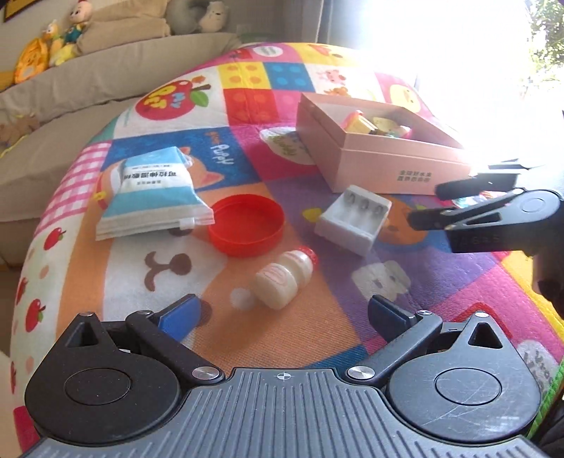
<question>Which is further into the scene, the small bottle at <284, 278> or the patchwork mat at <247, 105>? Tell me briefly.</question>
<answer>Looks like the patchwork mat.</answer>
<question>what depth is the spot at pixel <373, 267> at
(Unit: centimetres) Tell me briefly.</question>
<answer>About 19.6 centimeters from the camera.</answer>
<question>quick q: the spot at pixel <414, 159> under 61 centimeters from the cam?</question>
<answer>Yes</answer>
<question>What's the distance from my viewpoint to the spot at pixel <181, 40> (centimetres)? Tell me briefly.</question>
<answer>86.0 centimeters or so.</answer>
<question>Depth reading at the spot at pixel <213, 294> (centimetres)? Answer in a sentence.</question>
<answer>It's roughly 16.6 centimeters from the lens.</answer>
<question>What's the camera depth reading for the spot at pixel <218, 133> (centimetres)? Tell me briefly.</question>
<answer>Roughly 38.5 centimeters.</answer>
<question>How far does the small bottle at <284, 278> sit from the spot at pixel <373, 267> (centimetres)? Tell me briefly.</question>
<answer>Somewhere around 8.2 centimeters.</answer>
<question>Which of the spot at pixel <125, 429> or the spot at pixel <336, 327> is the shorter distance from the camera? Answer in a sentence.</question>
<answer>The spot at pixel <125, 429> is closest.</answer>
